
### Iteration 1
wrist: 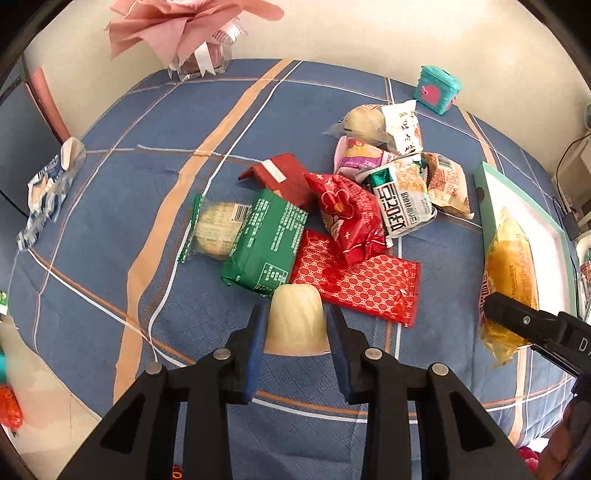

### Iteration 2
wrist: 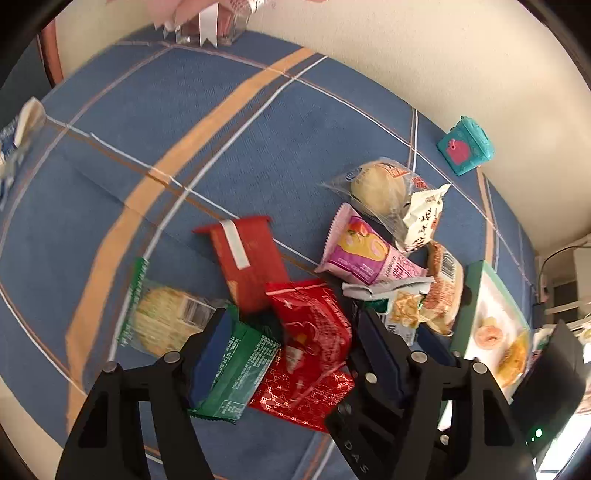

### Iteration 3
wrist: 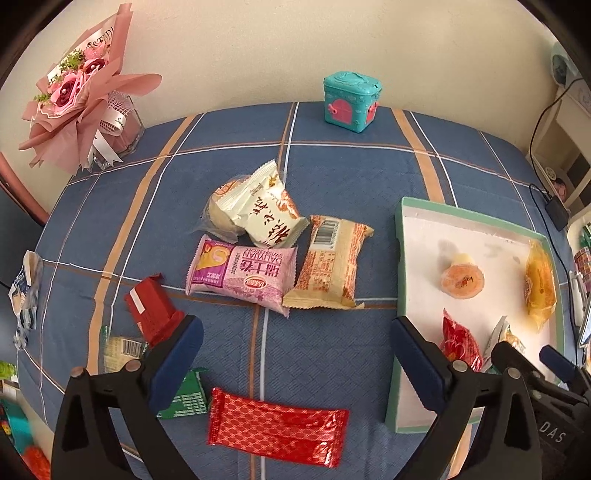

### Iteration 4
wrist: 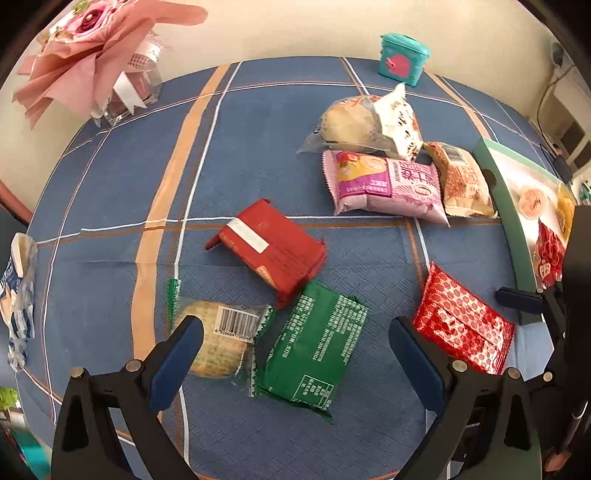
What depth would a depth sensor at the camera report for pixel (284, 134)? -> 0.21 meters
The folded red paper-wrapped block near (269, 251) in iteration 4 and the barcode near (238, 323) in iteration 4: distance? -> 0.05 meters
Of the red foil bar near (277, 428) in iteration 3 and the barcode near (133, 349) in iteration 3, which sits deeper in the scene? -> the barcode
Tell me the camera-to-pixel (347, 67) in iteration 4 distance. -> 0.29 meters
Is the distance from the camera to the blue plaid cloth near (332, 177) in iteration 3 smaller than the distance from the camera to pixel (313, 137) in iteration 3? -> yes
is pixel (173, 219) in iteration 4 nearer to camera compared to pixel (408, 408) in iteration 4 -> no
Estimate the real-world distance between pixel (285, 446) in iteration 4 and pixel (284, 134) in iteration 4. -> 0.27 meters
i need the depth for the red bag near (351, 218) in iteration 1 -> 0.16 meters
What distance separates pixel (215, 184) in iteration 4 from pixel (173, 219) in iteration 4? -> 0.05 meters
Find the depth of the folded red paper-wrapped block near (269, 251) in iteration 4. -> 0.14 meters
